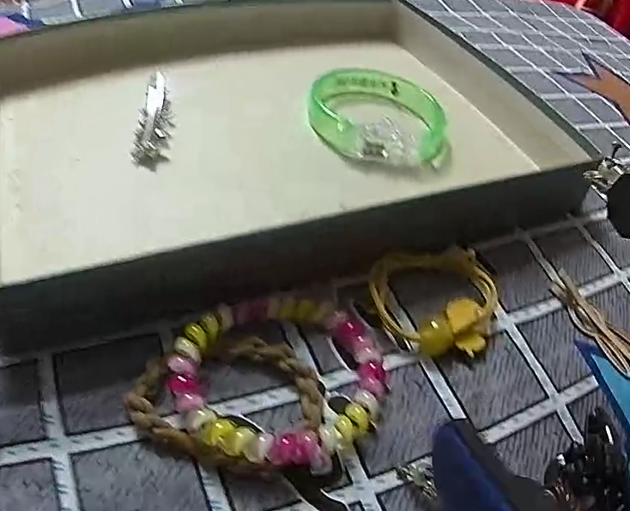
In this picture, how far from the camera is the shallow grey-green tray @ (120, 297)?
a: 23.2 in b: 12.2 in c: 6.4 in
c
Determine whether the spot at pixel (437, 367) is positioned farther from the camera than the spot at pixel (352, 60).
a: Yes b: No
b
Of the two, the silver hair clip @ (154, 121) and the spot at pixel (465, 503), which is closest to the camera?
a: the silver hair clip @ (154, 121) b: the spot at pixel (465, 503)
b
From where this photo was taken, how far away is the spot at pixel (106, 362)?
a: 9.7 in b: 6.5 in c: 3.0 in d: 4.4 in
b
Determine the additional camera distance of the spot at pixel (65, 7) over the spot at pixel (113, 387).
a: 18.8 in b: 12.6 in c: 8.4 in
c
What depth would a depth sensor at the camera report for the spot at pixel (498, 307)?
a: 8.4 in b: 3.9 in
a
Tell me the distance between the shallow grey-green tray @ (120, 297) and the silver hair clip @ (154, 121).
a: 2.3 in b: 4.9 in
b
